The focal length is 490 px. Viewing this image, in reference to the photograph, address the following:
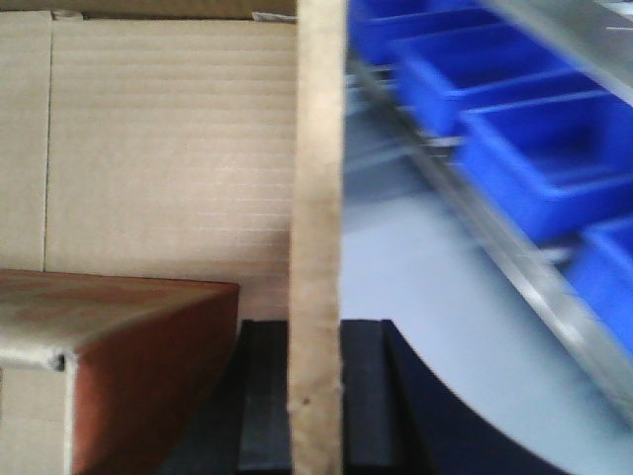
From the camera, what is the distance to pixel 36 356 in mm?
114

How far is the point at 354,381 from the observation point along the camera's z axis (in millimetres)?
89

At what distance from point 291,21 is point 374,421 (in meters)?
0.234

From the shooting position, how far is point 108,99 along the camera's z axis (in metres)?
0.280

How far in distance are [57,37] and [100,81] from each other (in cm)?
3.9

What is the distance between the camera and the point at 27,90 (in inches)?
11.27

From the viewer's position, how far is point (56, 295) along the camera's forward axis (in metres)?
0.193

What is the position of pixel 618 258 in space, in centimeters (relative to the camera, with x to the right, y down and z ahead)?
(55.2, 6.8, 91.1)

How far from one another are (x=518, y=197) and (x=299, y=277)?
1150 mm

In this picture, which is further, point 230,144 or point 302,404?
point 230,144

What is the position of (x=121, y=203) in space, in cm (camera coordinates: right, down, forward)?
(-10.9, -1.0, 27.5)

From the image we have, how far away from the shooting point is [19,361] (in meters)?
0.114

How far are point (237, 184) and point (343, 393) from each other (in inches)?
7.80

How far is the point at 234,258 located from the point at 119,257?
6.5 centimetres

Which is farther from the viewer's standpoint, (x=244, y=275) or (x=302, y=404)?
(x=244, y=275)

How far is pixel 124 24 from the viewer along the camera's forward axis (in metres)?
0.284

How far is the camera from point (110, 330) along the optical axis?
12.7cm

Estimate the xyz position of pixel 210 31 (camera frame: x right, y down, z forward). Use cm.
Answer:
(-6.0, -10.7, 27.6)

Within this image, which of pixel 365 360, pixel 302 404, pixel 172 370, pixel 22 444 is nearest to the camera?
pixel 302 404

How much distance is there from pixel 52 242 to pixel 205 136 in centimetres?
10.5

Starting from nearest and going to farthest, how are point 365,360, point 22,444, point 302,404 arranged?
point 302,404 < point 365,360 < point 22,444

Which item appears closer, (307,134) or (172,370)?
(307,134)

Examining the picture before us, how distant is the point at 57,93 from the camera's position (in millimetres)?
284
